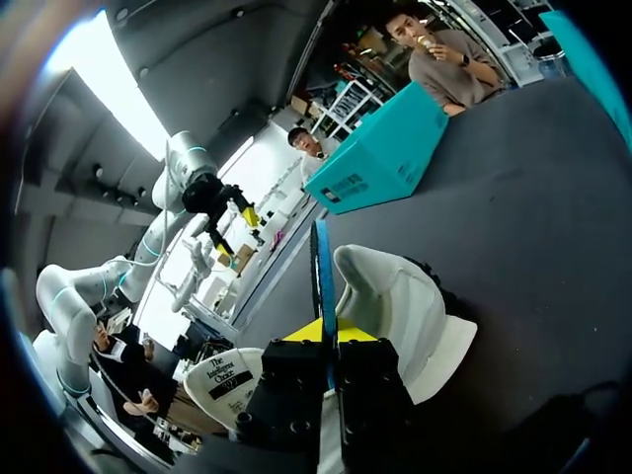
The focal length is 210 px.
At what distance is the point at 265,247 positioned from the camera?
2.098 meters

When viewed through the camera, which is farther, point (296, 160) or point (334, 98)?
point (296, 160)

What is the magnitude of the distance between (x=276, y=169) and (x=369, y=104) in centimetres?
257.4

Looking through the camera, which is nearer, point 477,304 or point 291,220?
point 477,304

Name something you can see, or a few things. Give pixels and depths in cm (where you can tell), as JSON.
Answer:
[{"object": "insole", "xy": [319, 277]}, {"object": "shoe", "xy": [395, 296], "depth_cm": 11.4}]

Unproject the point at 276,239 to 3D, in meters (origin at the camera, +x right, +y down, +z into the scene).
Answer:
(-0.431, -0.029, 1.571)

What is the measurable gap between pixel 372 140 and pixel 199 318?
204.2 cm

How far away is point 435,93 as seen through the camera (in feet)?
2.578

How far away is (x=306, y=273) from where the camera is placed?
55.7cm

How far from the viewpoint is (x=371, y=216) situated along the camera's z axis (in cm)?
44.5

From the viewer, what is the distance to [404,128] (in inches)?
13.80

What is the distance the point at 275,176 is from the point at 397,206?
461.2cm

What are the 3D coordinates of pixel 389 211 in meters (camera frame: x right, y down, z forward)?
(0.113, -0.061, 0.393)

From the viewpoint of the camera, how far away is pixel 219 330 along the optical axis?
174.3cm

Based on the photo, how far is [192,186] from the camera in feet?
1.120

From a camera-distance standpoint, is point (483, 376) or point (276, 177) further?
point (276, 177)

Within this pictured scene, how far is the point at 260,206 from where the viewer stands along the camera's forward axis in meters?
3.859

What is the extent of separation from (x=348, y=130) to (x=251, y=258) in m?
3.402
